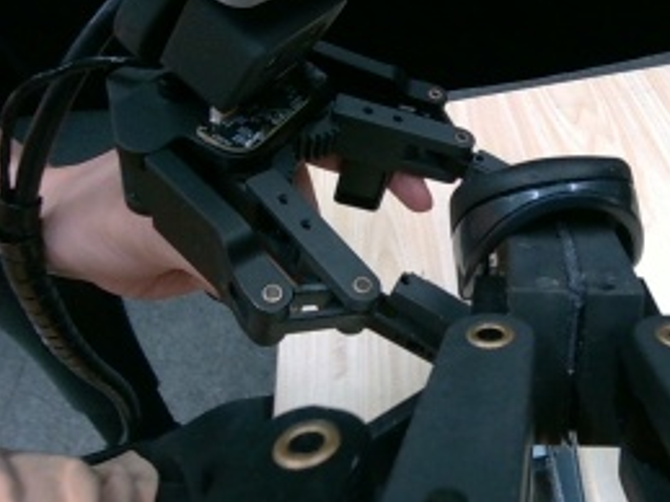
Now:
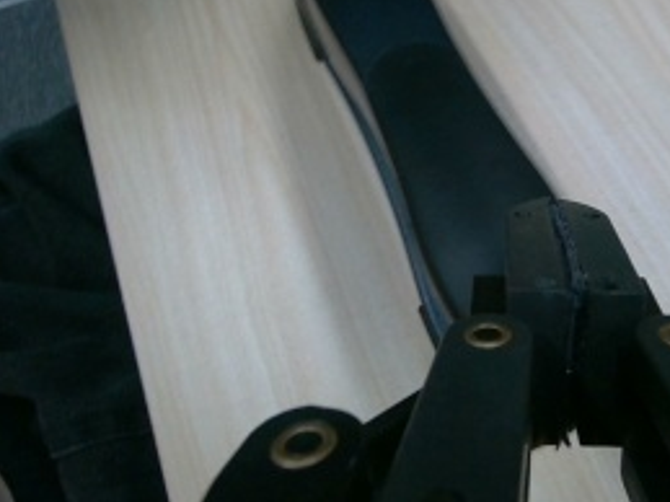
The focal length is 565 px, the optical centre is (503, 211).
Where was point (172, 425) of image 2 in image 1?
out of view
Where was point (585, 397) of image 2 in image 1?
on the gripper
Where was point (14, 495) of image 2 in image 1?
out of view
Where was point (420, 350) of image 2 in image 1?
out of view
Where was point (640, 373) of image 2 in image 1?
on the gripper
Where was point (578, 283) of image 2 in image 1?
on the gripper
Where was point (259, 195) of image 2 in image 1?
out of view
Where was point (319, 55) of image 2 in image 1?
hidden
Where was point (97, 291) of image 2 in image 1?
out of view
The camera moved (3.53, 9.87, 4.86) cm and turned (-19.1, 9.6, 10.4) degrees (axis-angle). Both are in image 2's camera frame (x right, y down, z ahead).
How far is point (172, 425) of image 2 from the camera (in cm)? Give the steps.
Same point in image 1: out of view, so can't triangulate
Estimated depth ≈ 20.4 cm
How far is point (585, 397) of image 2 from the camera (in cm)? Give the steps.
Same point in image 1: it moves with the camera, so can't triangulate
Estimated depth ≈ 8.3 cm
